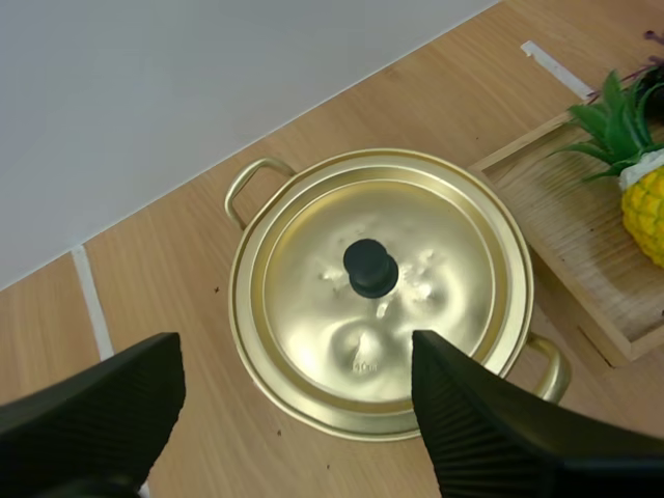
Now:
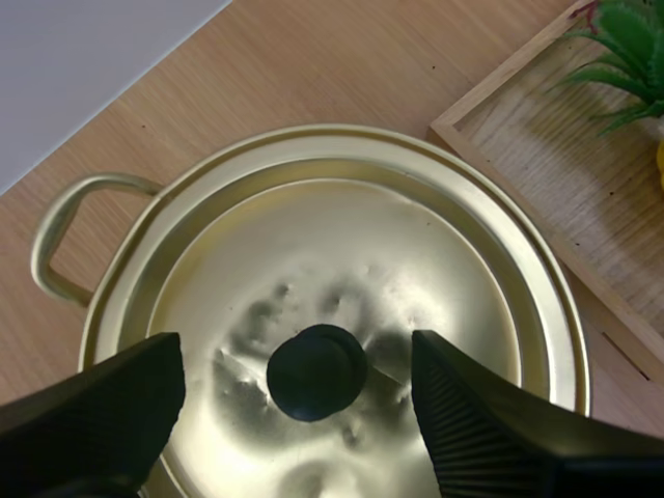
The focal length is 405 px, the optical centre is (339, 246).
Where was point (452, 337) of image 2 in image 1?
[453, 271]
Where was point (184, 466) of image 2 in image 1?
[279, 326]
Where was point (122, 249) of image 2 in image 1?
[271, 200]
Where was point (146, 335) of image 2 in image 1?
[272, 250]
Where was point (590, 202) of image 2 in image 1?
[576, 234]
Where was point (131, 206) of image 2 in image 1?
[261, 200]
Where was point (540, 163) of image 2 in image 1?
[542, 204]
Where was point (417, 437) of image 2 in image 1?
[422, 324]
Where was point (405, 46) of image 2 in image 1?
[459, 123]
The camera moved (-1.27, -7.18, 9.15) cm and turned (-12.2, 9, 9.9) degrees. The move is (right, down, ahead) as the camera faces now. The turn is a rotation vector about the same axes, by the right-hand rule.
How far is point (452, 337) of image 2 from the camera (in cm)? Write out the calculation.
Same point in image 1: (453, 271)
Lens distortion: small
Without the rotation = (453, 271) rotated by (12.2, -9, -9.9) degrees = (383, 171)
Disparity in y = 171 - 337 = -166 px
Pixels from centre = 171 - 246 = -75 px
Depth = (focal length · move down - pixels from centre · move ahead) / disparity = (405 · (-7.18) - (-75) · 9.15) / (-166) = (-2907.9 - (-686.25)) / (-166) = -2221.65 / (-166) = 13.4 cm
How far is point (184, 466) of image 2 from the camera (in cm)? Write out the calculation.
Same point in image 1: (279, 326)
Lens distortion: small
Without the rotation = (279, 326) rotated by (12.2, -9, -9.9) degrees = (222, 255)
Disparity in y = 255 - 466 = -211 px
Pixels from centre = 255 - 246 = 9 px
Depth = (focal length · move down - pixels from centre · move ahead) / disparity = (405 · (-7.18) - 9 · 9.15) / (-211) = (-2907.9 - 82.35) / (-211) = -2990.25 / (-211) = 14.2 cm
